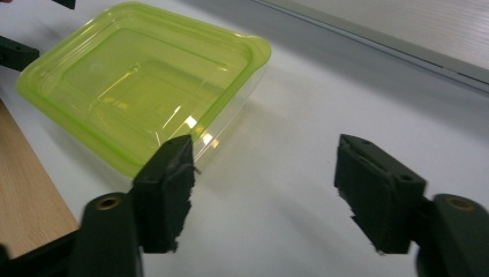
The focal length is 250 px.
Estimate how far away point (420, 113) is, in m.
0.17
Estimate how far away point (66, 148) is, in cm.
20.2
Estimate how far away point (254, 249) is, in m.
0.14
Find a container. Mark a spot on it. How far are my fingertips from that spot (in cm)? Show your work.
Where the fingertips would meet: at (263, 152), depth ~ 11.2 cm
Container: at (147, 80), depth ~ 20.5 cm
Ahead = object depth - fingertip depth = 20.5 - 11.2 = 9.3 cm
Right of the fingertips ~ -8.8 cm
Down from the fingertips ~ -5.4 cm
Straight-line distance = sqrt(ahead**2 + right**2 + down**2) = sqrt(9.3**2 + (-8.8)**2 + (-5.4)**2) = 13.9 cm
